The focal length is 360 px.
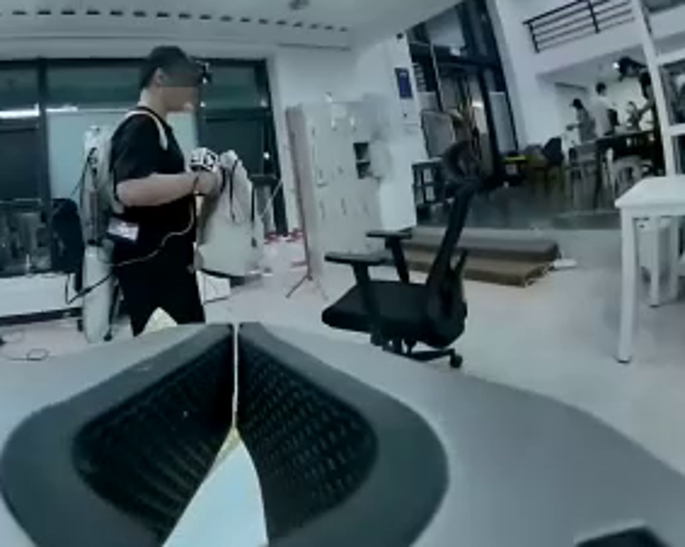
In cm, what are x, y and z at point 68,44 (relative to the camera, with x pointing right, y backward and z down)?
(-290.9, -268.1, -234.1)

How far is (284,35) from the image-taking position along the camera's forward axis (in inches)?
160.35

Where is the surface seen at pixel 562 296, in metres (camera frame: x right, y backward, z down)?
(1.744, -2.991, 0.258)

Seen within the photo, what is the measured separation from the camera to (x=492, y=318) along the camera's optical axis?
9.378 feet

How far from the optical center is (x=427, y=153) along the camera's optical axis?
600.2 cm

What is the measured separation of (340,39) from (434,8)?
150.5 centimetres

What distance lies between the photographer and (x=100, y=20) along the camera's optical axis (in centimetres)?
270.7

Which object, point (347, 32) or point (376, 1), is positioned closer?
point (376, 1)

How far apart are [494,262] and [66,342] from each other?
395.8 centimetres

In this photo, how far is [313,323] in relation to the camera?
3105mm

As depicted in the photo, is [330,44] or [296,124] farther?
[330,44]

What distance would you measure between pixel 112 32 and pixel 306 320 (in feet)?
12.039

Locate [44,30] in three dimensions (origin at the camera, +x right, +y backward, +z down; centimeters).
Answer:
(-311.0, -243.9, -243.1)

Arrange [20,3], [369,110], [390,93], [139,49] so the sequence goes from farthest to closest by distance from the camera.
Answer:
[390,93] → [369,110] → [139,49] → [20,3]

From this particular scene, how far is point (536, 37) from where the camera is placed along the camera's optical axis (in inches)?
202.04

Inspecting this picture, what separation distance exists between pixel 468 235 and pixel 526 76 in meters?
3.328

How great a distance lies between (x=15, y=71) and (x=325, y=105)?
379.2 centimetres

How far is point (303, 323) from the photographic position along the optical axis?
3102mm

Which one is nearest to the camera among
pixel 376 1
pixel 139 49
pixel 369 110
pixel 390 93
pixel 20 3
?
pixel 20 3

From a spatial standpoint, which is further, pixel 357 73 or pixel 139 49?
pixel 357 73

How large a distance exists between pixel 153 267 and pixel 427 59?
5.813m

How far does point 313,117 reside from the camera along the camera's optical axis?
391.8 cm

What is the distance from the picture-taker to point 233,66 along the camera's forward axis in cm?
414.1
